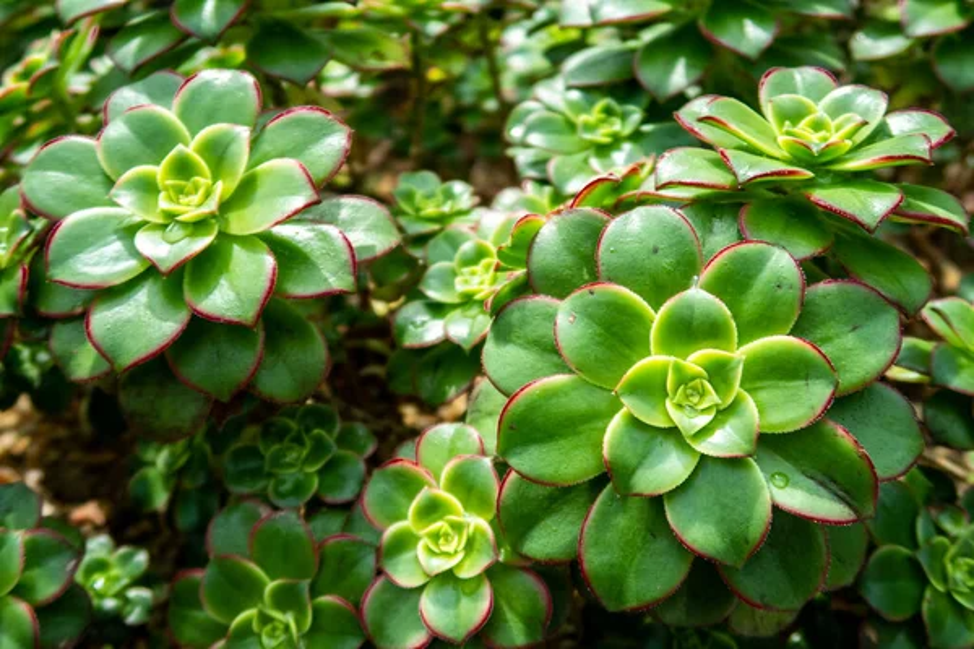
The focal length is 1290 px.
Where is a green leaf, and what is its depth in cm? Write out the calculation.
Position in the image: (630, 552)
Endpoints: (606, 487), (651, 602)
Apparent size = √((651 - 606)² + (602 - 487)²) = 123 px
Real size ≈ 3.5 cm
Depth = focal length · real size / apparent size = 1290 · 3.5 / 123 = 36.7 cm
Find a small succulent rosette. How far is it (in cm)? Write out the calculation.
Position in the image: (690, 414)
Endpoints: (502, 310), (872, 515)
Apparent size = √((872 - 502)² + (515 - 310)²) = 423 px
Real size ≈ 12.2 cm
Depth = focal length · real size / apparent size = 1290 · 12.2 / 423 = 37.2 cm
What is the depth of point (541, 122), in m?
0.514
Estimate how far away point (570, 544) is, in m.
0.381
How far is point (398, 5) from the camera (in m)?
0.546
